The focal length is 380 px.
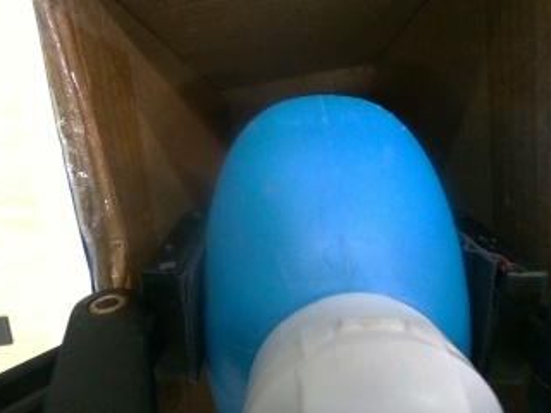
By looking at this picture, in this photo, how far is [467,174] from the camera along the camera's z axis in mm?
106

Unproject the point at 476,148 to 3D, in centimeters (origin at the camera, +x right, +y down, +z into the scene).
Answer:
(5.8, -1.7, 10.6)

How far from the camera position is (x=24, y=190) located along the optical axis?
263mm

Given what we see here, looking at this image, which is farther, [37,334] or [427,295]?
[37,334]

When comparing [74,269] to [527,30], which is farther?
[74,269]

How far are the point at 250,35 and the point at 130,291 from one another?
10.3 cm

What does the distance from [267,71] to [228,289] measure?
149 millimetres

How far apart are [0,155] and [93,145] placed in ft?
0.79

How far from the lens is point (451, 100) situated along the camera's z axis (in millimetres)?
118

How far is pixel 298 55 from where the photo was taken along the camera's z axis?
17.5cm

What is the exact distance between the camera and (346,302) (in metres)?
0.06

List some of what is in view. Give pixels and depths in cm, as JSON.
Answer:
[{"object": "white cap", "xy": [371, 363], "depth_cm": 4.6}]

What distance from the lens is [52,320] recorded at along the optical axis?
10.75 inches

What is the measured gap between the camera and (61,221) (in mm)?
262

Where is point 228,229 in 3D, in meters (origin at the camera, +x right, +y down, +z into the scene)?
(-0.010, 0.005, 0.076)

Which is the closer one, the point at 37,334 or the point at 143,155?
the point at 143,155

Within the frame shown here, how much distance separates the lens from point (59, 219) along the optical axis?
0.26m

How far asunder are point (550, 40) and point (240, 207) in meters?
0.07
